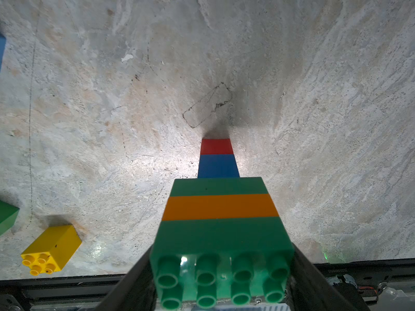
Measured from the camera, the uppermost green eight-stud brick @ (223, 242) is 85 millimeters away.
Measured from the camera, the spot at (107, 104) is 184 millimeters away.
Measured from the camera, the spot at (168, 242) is 86 millimeters away.
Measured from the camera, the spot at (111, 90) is 179 millimeters away.
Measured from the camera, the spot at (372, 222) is 247 millimeters away.
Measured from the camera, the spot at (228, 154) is 169 millimeters away.
